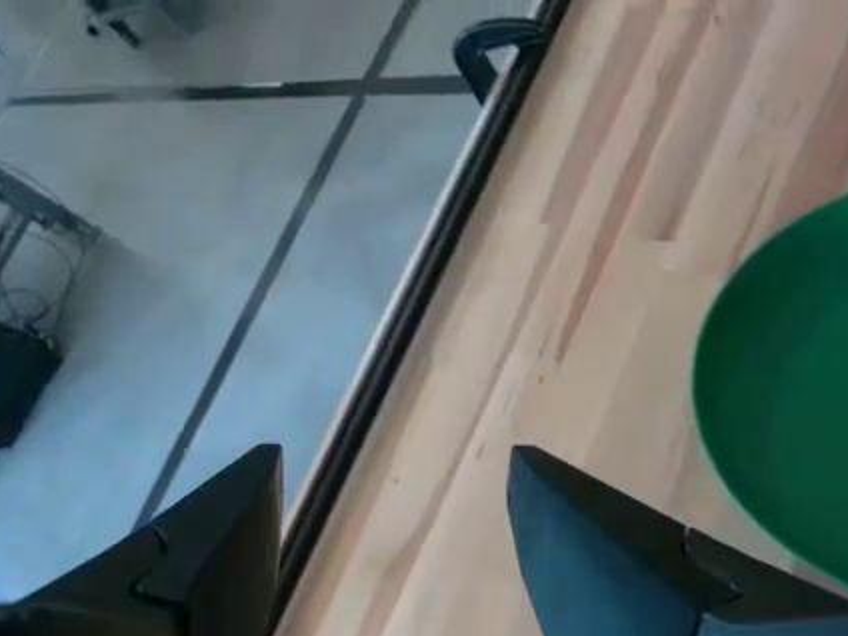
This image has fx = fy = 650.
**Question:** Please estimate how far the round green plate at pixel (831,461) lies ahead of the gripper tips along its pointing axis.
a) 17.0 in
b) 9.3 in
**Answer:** b

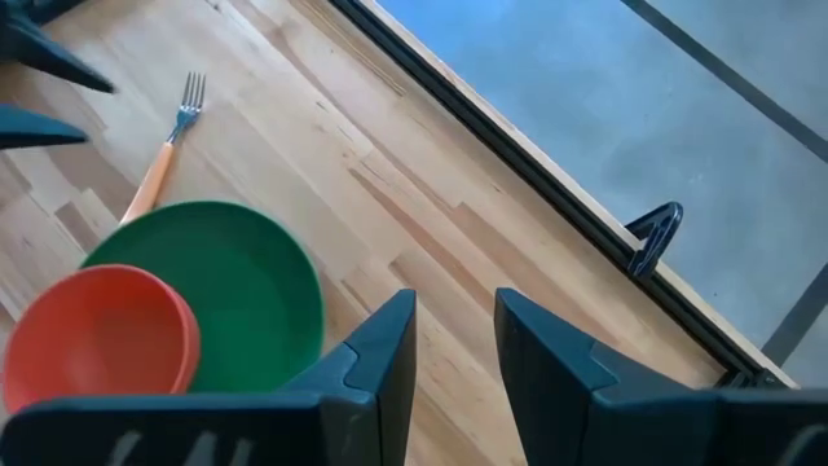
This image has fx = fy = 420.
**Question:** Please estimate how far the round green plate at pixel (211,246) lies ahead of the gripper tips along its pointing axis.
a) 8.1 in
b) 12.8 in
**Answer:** b

